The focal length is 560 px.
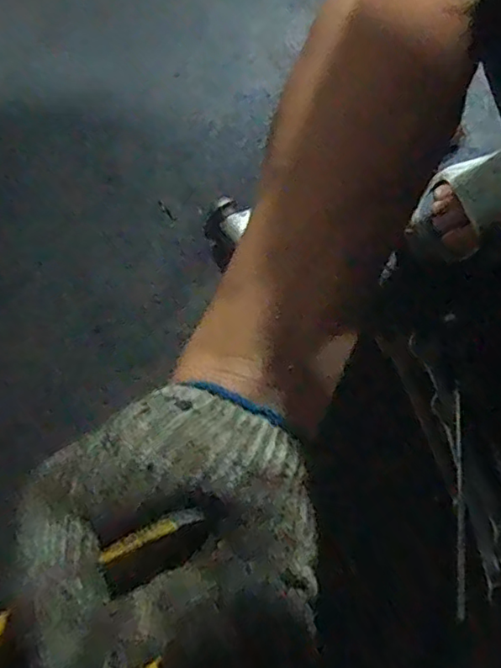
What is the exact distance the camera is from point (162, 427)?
0.223m

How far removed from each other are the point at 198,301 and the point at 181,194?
132 mm

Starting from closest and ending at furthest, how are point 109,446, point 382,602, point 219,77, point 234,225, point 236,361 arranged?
point 109,446
point 236,361
point 382,602
point 234,225
point 219,77

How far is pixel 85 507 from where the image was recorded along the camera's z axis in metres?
0.211

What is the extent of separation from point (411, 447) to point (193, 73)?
0.521 m

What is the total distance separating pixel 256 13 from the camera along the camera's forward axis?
2.360 feet

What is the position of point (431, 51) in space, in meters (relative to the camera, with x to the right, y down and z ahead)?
(0.089, -0.139, 0.254)

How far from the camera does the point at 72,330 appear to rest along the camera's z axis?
61.7 centimetres

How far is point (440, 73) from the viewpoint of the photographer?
26.0cm

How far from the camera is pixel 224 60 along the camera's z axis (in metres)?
0.696

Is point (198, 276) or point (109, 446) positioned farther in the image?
point (198, 276)

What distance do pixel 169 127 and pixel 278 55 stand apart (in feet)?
0.595

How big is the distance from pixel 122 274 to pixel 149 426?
0.425 metres

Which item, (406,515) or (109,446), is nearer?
(109,446)

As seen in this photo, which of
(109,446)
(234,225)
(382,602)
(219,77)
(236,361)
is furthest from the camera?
(219,77)

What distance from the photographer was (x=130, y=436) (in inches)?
8.67

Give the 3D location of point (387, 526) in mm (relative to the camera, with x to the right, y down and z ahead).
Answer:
(128, 173, 561)

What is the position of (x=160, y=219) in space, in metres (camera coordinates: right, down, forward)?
(-0.104, -0.133, 0.640)

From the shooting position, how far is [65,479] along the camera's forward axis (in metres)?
0.215

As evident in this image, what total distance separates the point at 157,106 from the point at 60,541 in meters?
0.602

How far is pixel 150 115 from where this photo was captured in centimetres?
67.9

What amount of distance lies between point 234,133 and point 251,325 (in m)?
0.483

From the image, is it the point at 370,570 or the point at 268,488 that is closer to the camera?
the point at 268,488
